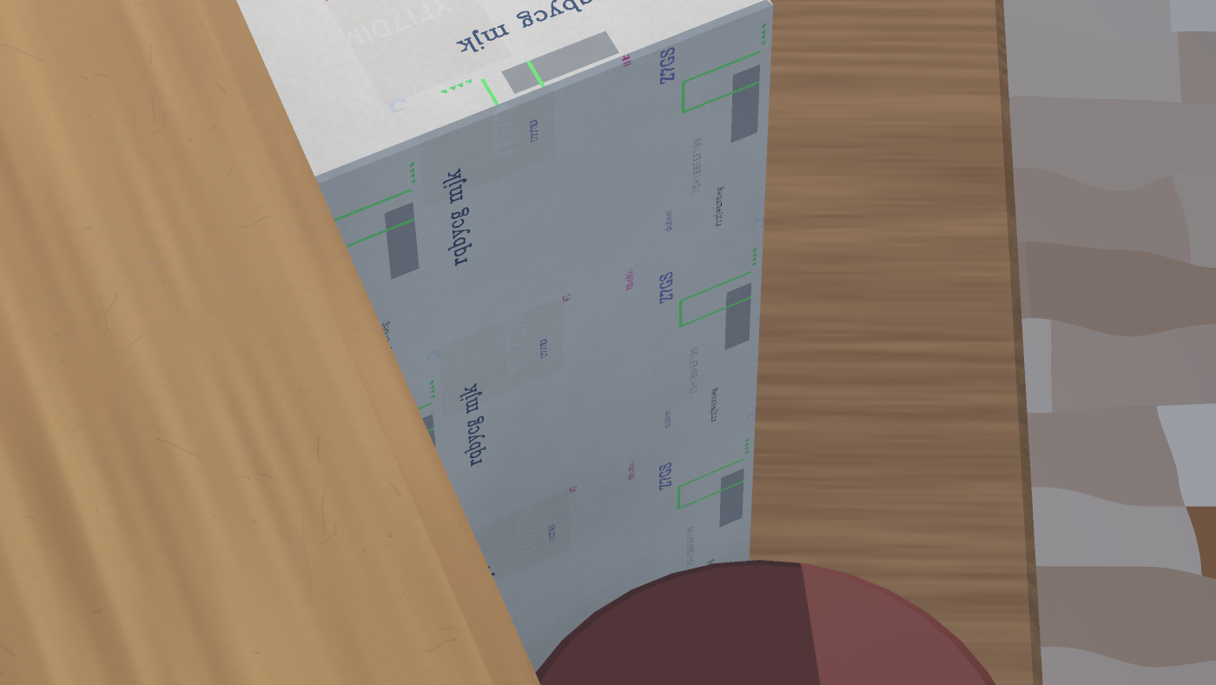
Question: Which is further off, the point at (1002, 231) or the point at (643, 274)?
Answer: point at (1002, 231)

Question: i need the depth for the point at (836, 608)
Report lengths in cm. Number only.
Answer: 55.6

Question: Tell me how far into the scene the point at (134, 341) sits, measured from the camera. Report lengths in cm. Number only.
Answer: 35.5

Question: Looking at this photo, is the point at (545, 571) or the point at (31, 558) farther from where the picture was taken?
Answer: point at (545, 571)

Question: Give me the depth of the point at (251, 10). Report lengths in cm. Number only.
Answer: 52.5

